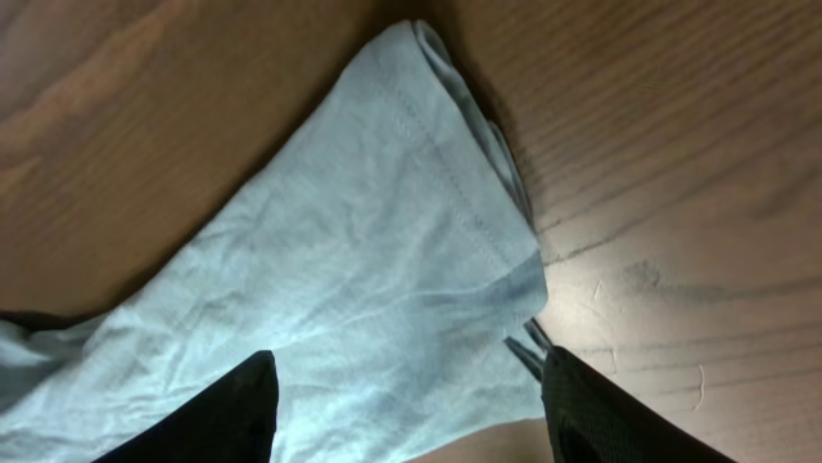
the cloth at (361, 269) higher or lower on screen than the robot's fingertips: higher
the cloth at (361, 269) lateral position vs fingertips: 23 millimetres left
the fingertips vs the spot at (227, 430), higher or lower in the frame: higher
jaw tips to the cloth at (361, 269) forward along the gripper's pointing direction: 105 millimetres
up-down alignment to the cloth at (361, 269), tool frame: 31 millimetres down
